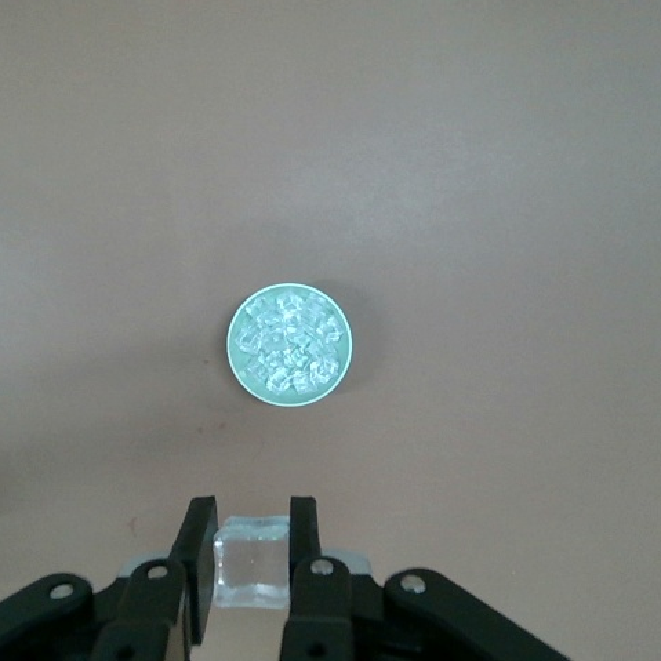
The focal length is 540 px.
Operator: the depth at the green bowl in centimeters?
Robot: 59.5 cm
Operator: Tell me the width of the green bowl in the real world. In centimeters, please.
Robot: 13.6 cm
